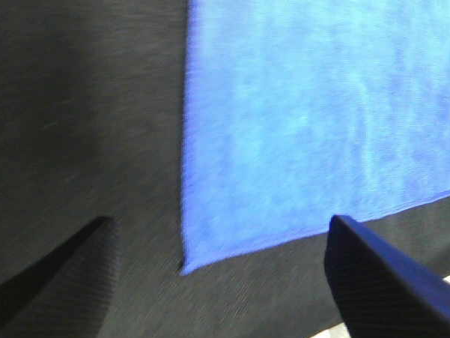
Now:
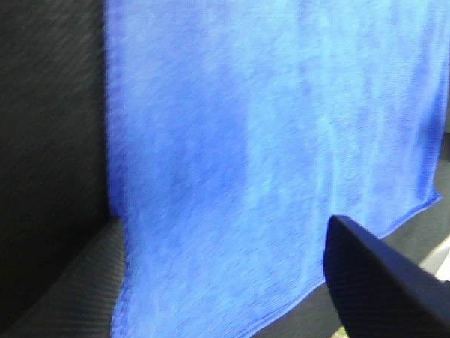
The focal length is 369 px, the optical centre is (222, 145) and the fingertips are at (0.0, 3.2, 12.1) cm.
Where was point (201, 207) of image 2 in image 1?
[249, 119]
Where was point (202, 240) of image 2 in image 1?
[250, 145]
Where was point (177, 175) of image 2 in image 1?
[230, 91]
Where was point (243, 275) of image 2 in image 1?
[283, 187]
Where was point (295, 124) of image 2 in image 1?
[328, 74]
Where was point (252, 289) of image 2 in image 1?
[290, 202]
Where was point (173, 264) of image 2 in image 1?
[227, 154]
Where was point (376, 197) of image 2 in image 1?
[415, 162]
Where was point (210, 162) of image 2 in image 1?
[256, 87]
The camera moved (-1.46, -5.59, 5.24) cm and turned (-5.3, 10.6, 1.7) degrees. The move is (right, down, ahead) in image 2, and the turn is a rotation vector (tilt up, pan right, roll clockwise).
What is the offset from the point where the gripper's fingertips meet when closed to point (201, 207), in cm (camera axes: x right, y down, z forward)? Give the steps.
Match in image 1: (249, 119)
Lens distortion: small
Corrected for the turn = (249, 119) rotated by (5.3, -10.6, -1.7) degrees = (179, 84)
Disparity in y = 84 - 207 = -123 px
Pixels from centre = 84 - 145 = -61 px
Depth = (focal length * move down - pixels from centre * move ahead) / disparity = (369 * (-5.59) - (-61) * 5.24) / (-123) = (-2062.71 - (-319.64)) / (-123) = -1743.07 / (-123) = 14.2 cm
Right of the camera = (x - centre x) * depth / focal length = (201 - 222) * 14.2 / 369 = -0.8 cm
Down from the camera = (y - centre y) * depth / focal length = (207 - 145) * 14.2 / 369 = 2.4 cm
From the fingertips = (right, down, depth) - fingertips = (-0.8, 2.4, 14.2) - (0.0, 3.2, 12.1) = (-0.8, -0.8, 2.1) cm
Would closing now pinch that exact spot? no
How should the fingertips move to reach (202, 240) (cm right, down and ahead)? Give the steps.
Match in image 1: (250, 145)
Lens distortion: small
Corrected for the turn = (250, 145) rotated by (5.3, -10.6, -1.7) degrees = (181, 111)
Disparity in y = 111 - 240 = -129 px
Pixels from centre = 111 - 145 = -34 px
Depth = (focal length * move down - pixels from centre * move ahead) / disparity = (369 * (-5.59) - (-34) * 5.24) / (-129) = (-2062.71 - (-178.16)) / (-129) = -1884.55 / (-129) = 14.6 cm
Right of the camera = (x - centre x) * depth / focal length = (202 - 222) * 14.6 / 369 = -0.8 cm
Down from the camera = (y - centre y) * depth / focal length = (240 - 145) * 14.6 / 369 = 3.8 cm
From the fingertips = (right, down, depth) - fingertips = (-0.8, 3.8, 14.6) - (0.0, 3.2, 12.1) = (-0.8, 0.6, 2.5) cm
Would closing now pinch that exact spot? no
